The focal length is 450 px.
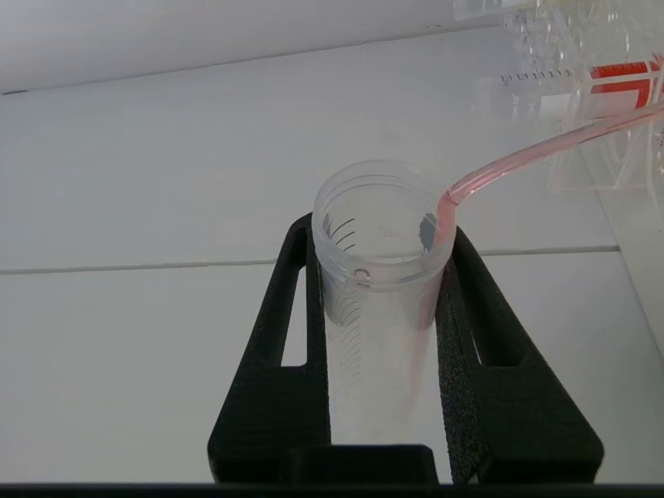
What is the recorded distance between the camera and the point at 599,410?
0.994ft

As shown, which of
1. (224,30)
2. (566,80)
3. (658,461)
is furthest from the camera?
(224,30)

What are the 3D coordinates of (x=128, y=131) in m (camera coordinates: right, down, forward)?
(-0.261, -0.152, 0.573)

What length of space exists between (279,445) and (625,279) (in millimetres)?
379

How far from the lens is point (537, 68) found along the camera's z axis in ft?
0.85

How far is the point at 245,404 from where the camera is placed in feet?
0.24

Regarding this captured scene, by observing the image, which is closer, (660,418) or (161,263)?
(660,418)

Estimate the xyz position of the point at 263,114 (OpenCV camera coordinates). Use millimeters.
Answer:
(-84, -166, 551)

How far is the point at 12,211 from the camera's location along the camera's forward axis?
515 millimetres

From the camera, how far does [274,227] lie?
1.448ft

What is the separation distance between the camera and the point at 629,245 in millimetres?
356

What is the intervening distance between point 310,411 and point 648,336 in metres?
0.35

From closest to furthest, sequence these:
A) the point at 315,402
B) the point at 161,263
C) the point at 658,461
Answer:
the point at 315,402
the point at 658,461
the point at 161,263

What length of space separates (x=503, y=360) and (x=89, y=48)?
2.341 ft

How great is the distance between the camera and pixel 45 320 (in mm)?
418

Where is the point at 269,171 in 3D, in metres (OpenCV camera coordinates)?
(-0.069, -0.085, 0.490)

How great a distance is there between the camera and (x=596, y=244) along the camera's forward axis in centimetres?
37.7

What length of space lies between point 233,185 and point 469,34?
0.38 m

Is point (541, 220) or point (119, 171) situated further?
point (119, 171)

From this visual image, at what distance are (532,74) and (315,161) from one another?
10.56 inches

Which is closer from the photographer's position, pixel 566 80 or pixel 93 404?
pixel 566 80

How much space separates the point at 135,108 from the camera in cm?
60.1

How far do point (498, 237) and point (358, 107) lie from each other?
0.782ft
